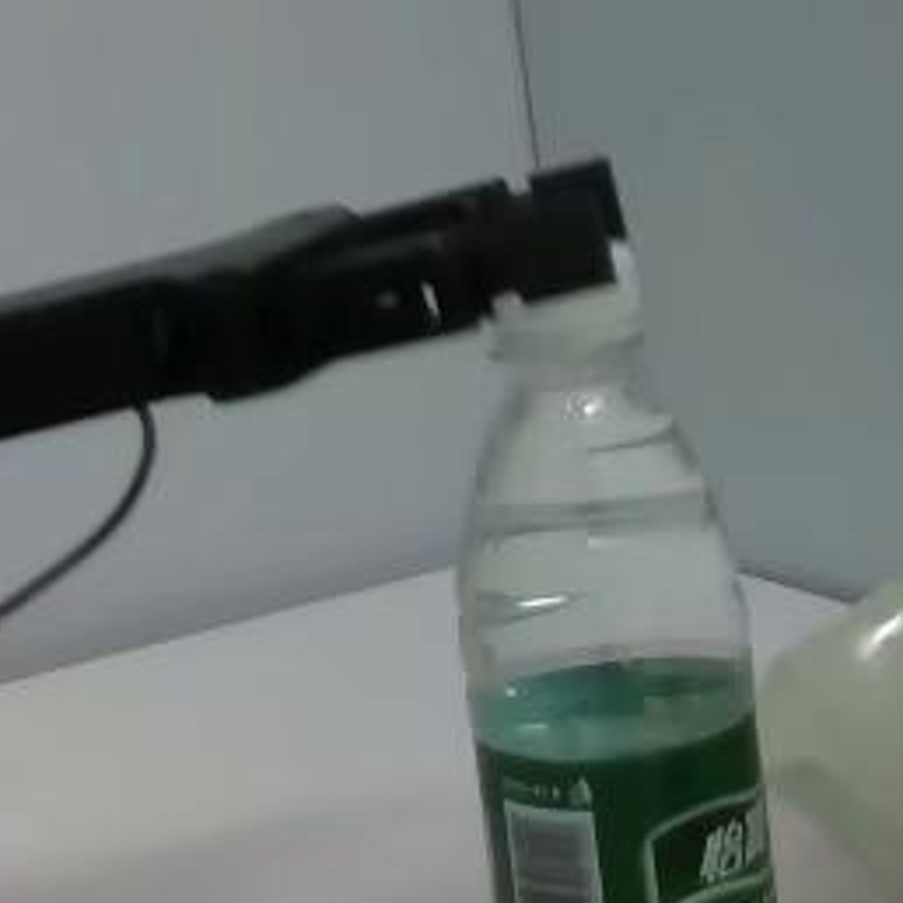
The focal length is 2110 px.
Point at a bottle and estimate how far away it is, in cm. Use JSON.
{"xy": [603, 614], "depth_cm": 43.3}
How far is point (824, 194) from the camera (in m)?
0.783
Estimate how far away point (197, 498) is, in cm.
89.3
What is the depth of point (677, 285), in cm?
87.0
